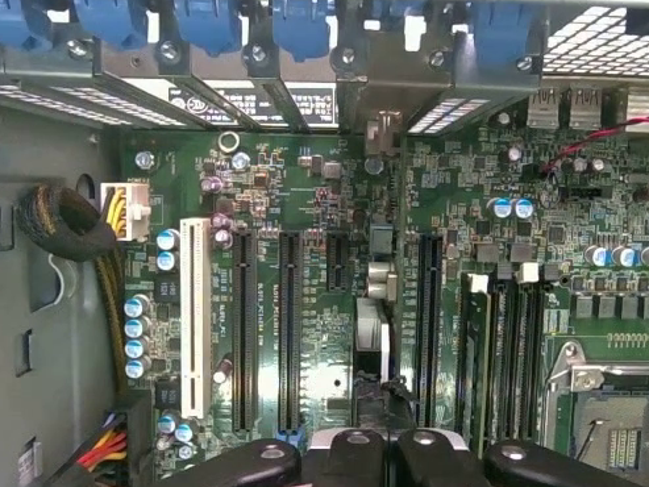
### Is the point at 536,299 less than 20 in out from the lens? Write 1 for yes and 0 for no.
1

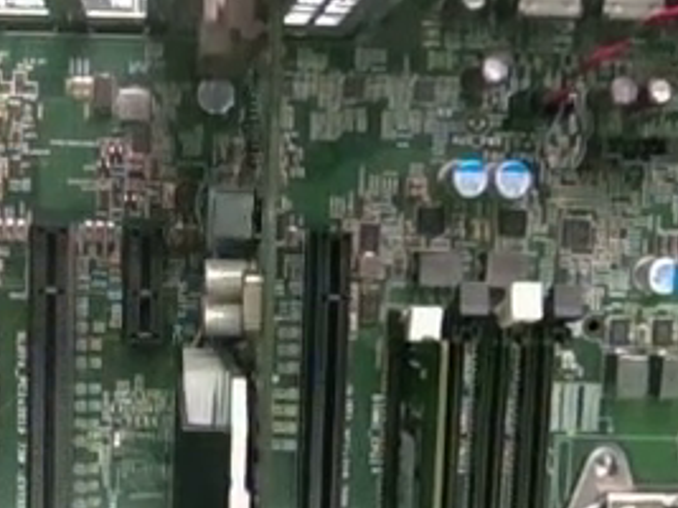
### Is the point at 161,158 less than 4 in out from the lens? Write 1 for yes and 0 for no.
0

